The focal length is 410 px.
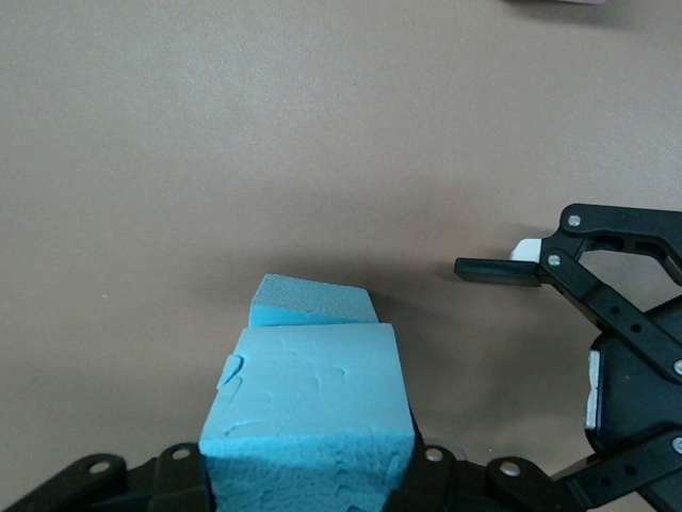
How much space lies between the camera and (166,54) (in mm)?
210

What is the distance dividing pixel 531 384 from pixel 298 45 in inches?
9.62

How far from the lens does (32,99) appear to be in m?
0.210

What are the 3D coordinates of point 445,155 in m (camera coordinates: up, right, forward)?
(0.059, 0.057, 0.230)

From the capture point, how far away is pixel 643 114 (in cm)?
23.3

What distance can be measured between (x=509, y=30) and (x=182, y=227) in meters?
0.207

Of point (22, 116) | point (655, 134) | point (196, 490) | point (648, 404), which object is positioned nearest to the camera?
point (196, 490)

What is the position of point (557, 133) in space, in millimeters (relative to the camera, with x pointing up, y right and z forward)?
(72, 121, 232)

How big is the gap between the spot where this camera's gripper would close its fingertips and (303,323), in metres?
0.037

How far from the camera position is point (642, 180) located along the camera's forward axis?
0.240m

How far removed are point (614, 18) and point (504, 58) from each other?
0.206 feet

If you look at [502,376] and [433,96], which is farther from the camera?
[502,376]

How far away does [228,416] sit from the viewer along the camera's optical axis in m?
0.116

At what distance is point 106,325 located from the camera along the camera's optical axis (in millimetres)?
237

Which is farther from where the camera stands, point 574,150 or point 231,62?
point 574,150

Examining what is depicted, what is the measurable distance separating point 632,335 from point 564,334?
0.111 meters

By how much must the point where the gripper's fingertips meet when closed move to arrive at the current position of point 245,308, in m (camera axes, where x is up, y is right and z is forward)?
(0.034, -0.047, 0.077)

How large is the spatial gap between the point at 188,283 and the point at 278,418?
0.143 m

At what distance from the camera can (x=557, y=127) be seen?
231 mm

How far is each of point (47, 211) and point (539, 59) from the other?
0.919ft

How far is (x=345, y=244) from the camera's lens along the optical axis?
0.778ft

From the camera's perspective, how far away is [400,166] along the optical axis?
230 mm

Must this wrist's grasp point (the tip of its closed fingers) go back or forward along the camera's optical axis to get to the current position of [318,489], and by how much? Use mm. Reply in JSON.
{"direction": "back", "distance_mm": 51}

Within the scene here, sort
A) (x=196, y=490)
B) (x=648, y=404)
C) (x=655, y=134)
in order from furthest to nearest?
(x=655, y=134)
(x=648, y=404)
(x=196, y=490)

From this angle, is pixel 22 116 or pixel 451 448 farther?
pixel 451 448

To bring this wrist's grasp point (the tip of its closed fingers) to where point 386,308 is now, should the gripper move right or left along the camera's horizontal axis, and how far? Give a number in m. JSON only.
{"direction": "right", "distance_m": 0.035}

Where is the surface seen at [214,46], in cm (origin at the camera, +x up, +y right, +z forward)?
(11.0, -6.7, 21.1)
